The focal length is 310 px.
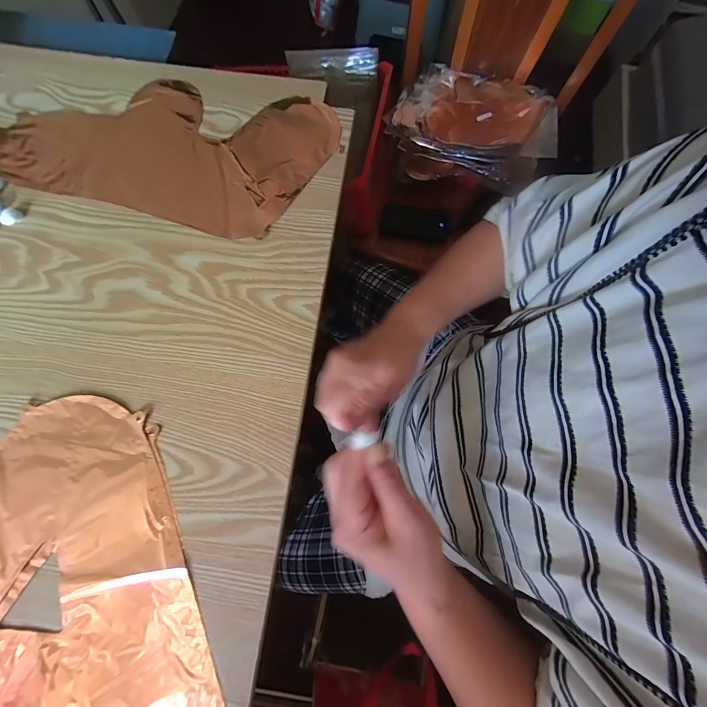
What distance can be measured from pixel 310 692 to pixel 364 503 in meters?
1.095

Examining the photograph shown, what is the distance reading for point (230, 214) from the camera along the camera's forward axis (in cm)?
36.9

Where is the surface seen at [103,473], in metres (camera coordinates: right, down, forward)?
(-0.241, 0.116, 0.298)

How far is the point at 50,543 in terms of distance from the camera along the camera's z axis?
28.6 cm

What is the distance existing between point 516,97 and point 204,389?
90.4cm

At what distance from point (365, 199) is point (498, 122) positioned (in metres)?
0.329

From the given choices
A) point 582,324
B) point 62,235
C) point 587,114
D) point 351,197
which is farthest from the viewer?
point 587,114

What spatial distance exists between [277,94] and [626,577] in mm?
589

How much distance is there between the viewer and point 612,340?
0.205 meters

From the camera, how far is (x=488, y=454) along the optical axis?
296mm

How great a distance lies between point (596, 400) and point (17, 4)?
1.566 metres

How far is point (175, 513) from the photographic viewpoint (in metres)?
0.292

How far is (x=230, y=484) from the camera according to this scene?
297 mm

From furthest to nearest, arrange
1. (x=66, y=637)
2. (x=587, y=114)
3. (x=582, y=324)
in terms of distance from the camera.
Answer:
1. (x=587, y=114)
2. (x=66, y=637)
3. (x=582, y=324)

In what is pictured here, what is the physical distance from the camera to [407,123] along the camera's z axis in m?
0.691

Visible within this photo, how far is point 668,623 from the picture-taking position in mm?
153

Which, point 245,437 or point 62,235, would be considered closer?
point 245,437

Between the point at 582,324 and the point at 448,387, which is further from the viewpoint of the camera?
the point at 448,387

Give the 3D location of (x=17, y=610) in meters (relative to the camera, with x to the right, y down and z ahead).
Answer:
(-0.298, 0.227, 0.274)

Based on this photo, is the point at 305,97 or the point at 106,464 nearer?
the point at 106,464

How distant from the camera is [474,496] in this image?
316 mm

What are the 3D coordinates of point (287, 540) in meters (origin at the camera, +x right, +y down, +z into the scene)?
(-0.110, 0.314, 0.519)

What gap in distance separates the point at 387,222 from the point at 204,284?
1.757 feet
